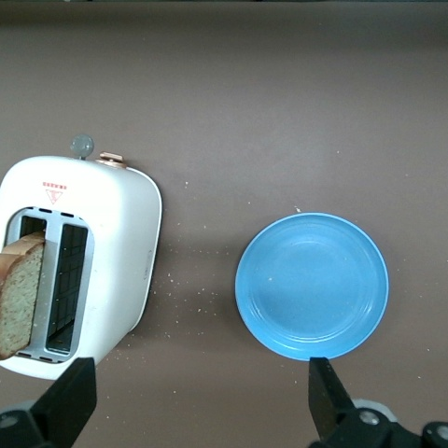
**Question:** what's the x/y/z offset of the white toaster from the fingertips in inches? camera axes: x right, y down, z forward
**Answer:** (-4.4, -3.1, 6.8)

**Question:** Assuming the axes x right, y down, z forward, what is the location of the bread slice in inches relative to the camera?
**Answer:** (-7.1, 1.7, 11.7)

